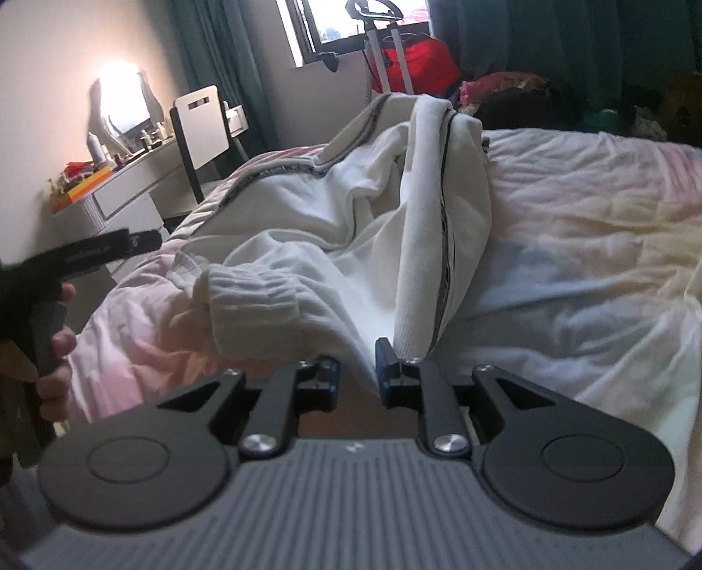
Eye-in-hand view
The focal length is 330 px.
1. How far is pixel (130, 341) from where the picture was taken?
32.4 centimeters
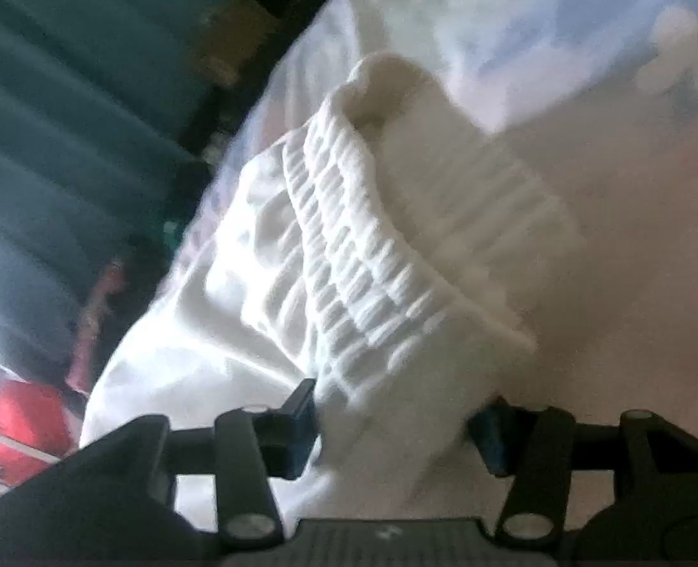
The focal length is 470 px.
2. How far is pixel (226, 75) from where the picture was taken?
127.0 centimeters
